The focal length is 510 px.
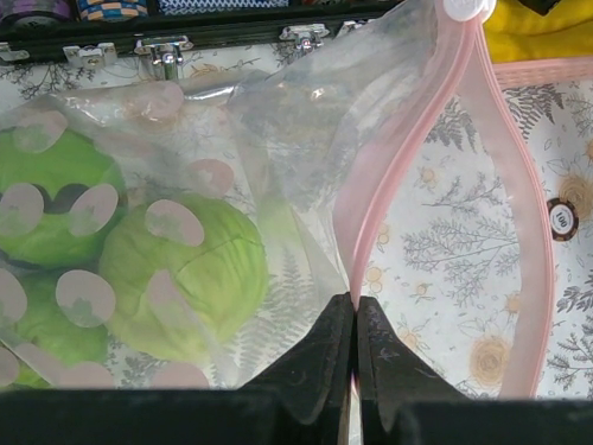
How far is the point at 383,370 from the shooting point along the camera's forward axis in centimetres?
8.7

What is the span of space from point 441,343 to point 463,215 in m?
0.108

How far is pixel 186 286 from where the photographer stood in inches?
10.56

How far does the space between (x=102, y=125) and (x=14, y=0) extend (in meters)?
0.081

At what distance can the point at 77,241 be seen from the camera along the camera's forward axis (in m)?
0.284

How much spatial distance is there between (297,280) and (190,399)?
13.40 inches

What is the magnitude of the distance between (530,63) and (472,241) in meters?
0.151

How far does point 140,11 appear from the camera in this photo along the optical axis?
0.332 meters

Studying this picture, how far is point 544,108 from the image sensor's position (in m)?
0.446

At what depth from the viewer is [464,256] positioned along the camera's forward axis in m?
0.411

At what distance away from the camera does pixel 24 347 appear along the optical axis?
0.278m

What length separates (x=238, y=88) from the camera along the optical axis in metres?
0.378

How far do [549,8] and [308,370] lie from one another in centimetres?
40.8

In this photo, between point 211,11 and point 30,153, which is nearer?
point 30,153

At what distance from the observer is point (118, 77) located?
36.5 centimetres

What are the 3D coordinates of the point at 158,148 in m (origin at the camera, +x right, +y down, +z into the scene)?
(-0.092, -0.050, 0.364)

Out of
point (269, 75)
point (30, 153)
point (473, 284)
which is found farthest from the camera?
point (473, 284)

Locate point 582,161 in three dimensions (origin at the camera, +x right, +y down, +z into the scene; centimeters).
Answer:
(26.9, -5.7, 45.0)

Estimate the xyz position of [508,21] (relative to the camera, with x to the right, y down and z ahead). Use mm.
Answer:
(173, -164, 403)

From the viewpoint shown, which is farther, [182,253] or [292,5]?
[292,5]

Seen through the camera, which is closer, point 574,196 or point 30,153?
point 30,153

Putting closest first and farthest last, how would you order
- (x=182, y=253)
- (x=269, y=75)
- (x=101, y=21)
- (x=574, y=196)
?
(x=182, y=253)
(x=101, y=21)
(x=269, y=75)
(x=574, y=196)

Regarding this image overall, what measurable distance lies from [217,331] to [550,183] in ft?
1.079
